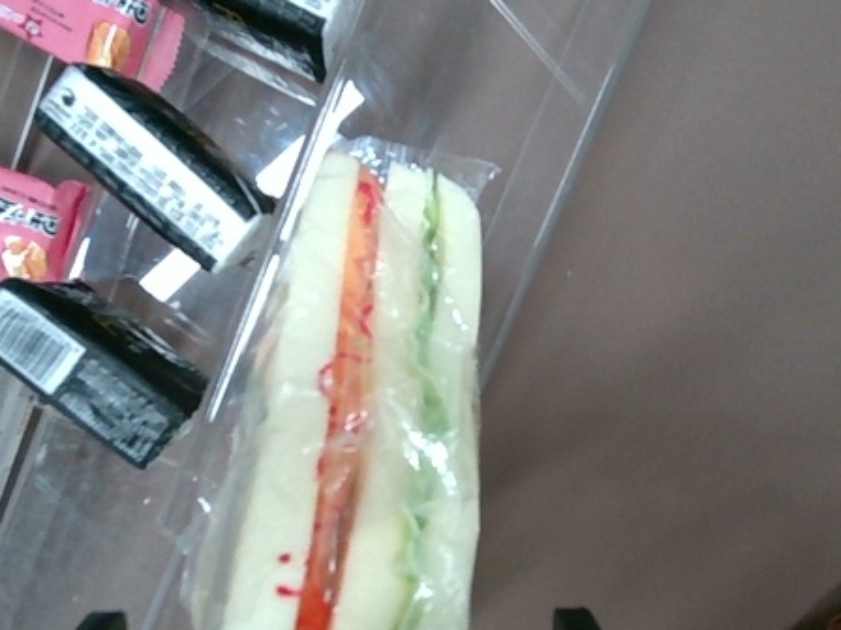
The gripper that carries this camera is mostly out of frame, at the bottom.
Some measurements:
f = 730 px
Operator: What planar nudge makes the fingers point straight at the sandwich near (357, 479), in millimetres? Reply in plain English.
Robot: For the TCP to aim directly at the sandwich near (357, 479), the required in-plane correction is 3 millimeters right and 33 millimeters up.
